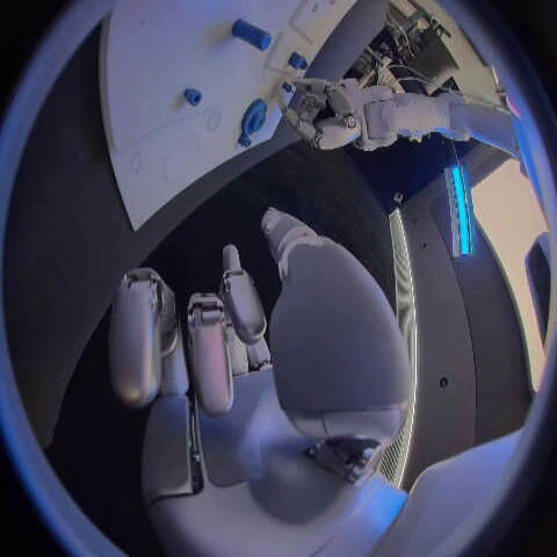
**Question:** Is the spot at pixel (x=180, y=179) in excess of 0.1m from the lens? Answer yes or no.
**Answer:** yes

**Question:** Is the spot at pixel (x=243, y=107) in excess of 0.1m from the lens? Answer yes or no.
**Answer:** yes

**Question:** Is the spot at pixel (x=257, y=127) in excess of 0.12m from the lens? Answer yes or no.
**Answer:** yes

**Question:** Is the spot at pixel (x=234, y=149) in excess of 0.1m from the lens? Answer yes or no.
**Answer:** yes

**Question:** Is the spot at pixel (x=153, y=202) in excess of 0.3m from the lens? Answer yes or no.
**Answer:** no

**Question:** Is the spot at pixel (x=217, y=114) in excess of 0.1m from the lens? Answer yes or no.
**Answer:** yes

